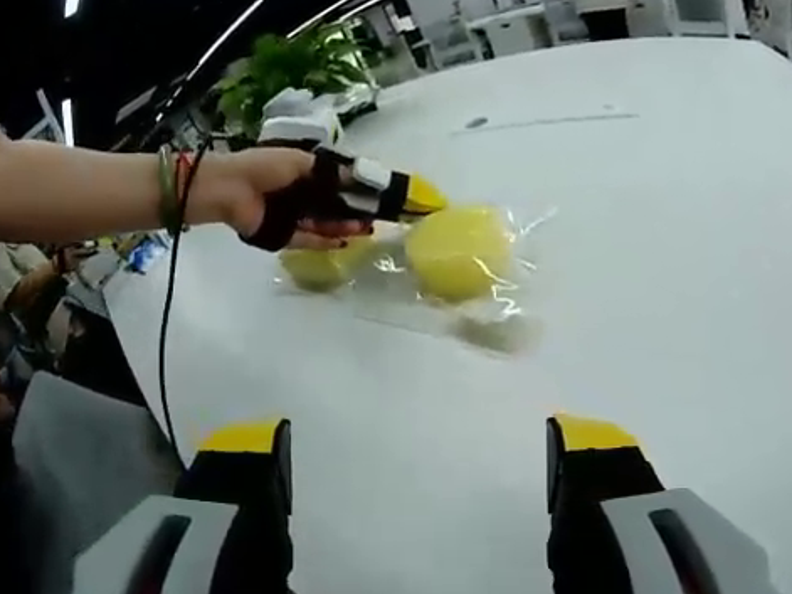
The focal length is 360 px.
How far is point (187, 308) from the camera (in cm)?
49.0
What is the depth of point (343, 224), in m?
0.316
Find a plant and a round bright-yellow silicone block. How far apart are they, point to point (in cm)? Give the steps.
Plant: at (316, 61), depth: about 69.7 cm
Round bright-yellow silicone block: at (458, 246), depth: about 25.4 cm
Difference across the image: about 52.9 cm
Depth difference = 69.7 - 25.4 = 44.3 cm
Straight-line distance = sqrt(difference across the image^2 + depth difference^2) = sqrt(52.9^2 + 44.3^2) = 69.0 cm
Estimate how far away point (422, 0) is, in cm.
442.3
